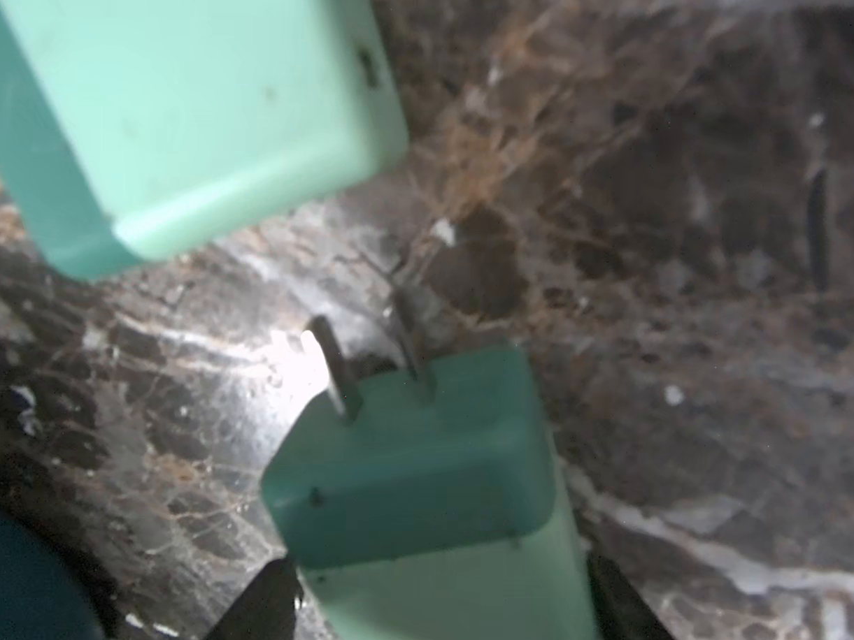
the pale mint green cube plug at (149,32) vertical misalignment, end effector frame: Up 9cm
left or right from the gripper to the pale mint green cube plug at (149,32): Left
the pale mint green cube plug at (149,32) observed depth: 5cm
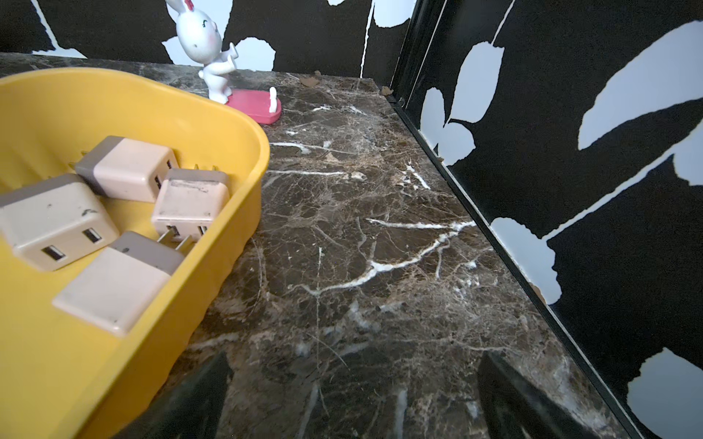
the yellow bin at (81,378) vertical misalignment, end effector frame: Down 3cm
left or right from the gripper to the yellow bin: Left
the yellow bin observed depth: 12cm
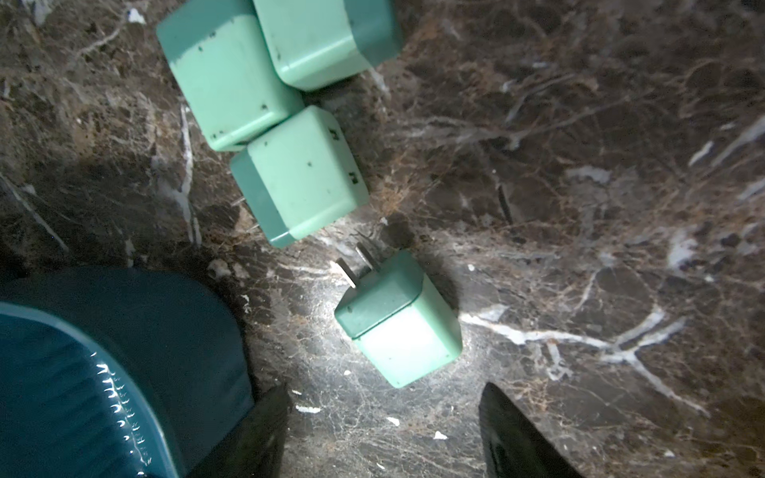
the mint green plug at (240,100) vertical misalignment, end effector frame: Up 9cm
left or right from the gripper to the mint green plug at (240,100): Left
the mint green plug at (240,100) observed depth: 10cm
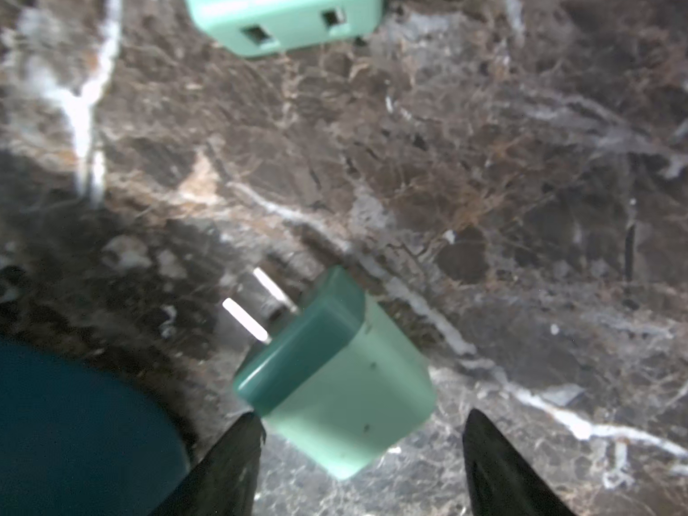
the mint green plug at (261,16) vertical misalignment, end effector frame: Up 10cm
left or right from the gripper to the mint green plug at (261,16): Left
the mint green plug at (261,16) observed depth: 6cm
